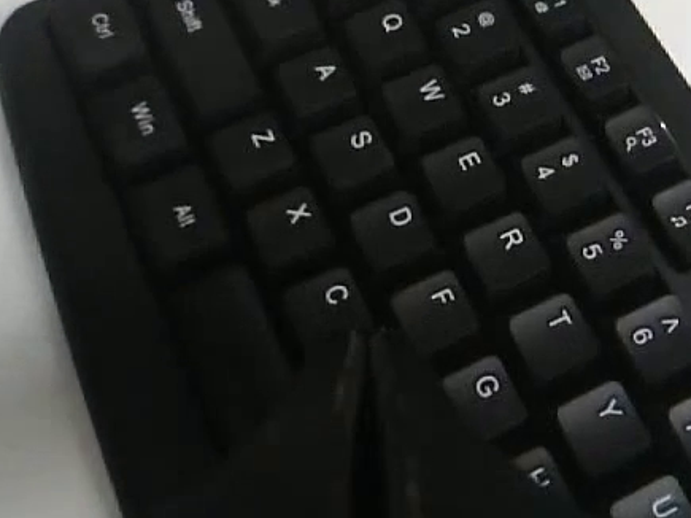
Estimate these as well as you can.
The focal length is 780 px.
Q: How far is the point at (550, 467) from me, looking through this camera? (Unit: centimeters)
A: approximately 15.1 cm
Q: does the camera sit more than 20 cm from the point at (377, 310)
Reply YES or NO.
A: NO
Q: dist the point at (2, 340) to the point at (154, 356)? (Unit: centimeters)
A: approximately 3.7 cm
Q: What depth does the camera see the point at (458, 137) at? (Unit: centimeters)
A: approximately 17.0 cm
Q: please estimate depth for the point at (204, 65)
(Unit: centimeters)
A: approximately 17.2 cm
Q: How far away from the viewer does the point at (154, 356) sit? (Unit: centimeters)
A: approximately 15.9 cm
Q: please estimate depth for the point at (2, 340)
(Unit: centimeters)
A: approximately 17.1 cm
Q: Tell me how far into the scene the point at (515, 262) sits, measured from the camera. (Unit: centimeters)
A: approximately 16.1 cm
